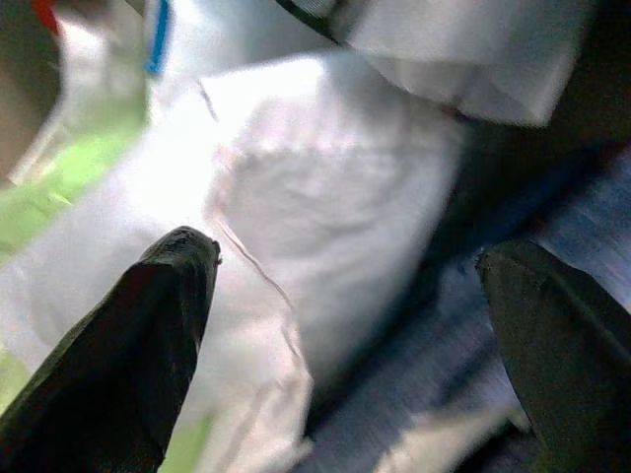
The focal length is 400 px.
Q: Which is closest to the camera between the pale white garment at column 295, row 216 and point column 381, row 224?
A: The pale white garment at column 295, row 216.
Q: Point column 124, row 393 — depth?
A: 6.1 cm.
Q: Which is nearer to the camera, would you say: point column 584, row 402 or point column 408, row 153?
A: Point column 584, row 402.
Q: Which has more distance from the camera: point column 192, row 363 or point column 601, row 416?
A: Point column 192, row 363.
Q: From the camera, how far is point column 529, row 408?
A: 8.2 cm.
